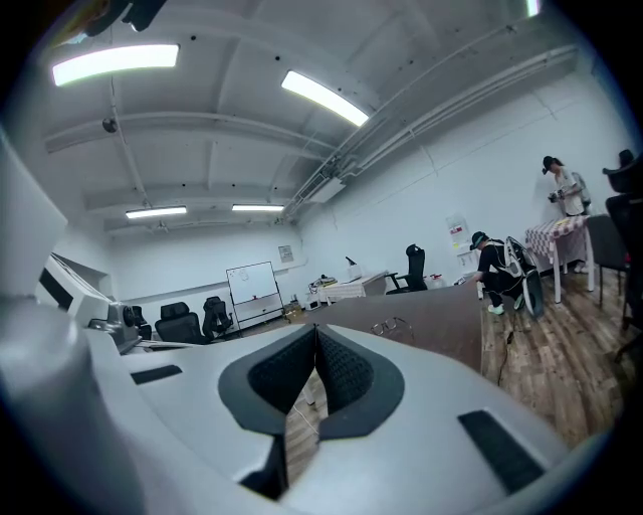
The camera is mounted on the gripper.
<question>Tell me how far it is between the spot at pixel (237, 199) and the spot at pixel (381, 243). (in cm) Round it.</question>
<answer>Best guess: 332 cm.</answer>
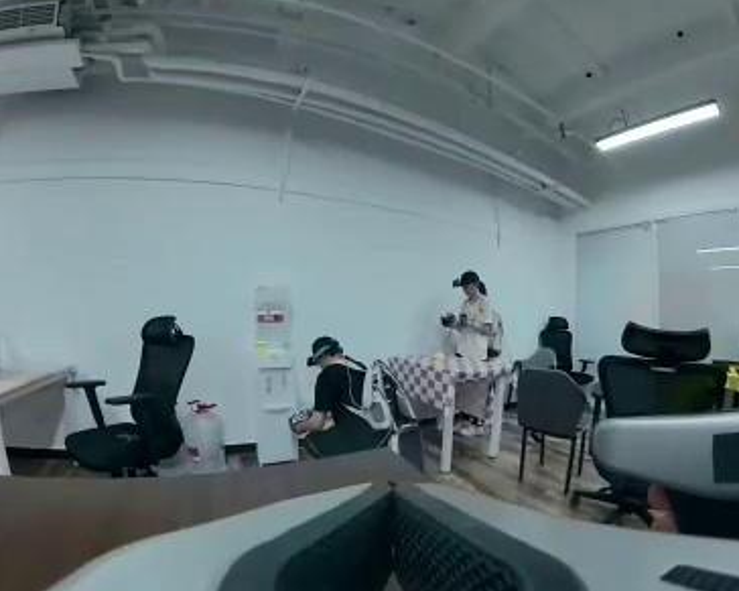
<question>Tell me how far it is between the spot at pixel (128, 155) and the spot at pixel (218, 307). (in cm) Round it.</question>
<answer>Best guess: 140 cm.</answer>
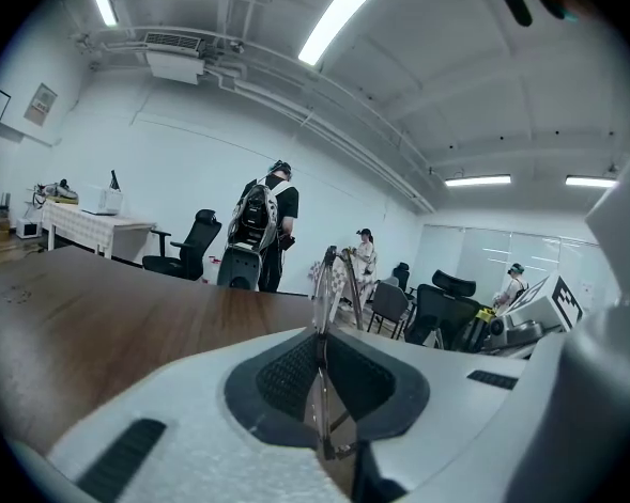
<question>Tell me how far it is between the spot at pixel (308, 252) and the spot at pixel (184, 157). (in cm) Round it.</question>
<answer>Best guess: 237 cm.</answer>
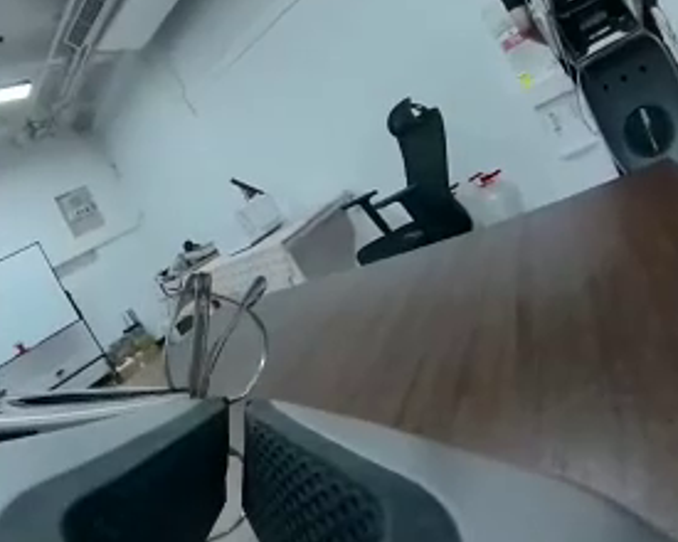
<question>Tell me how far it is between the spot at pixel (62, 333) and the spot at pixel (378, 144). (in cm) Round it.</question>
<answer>Best guess: 359 cm.</answer>
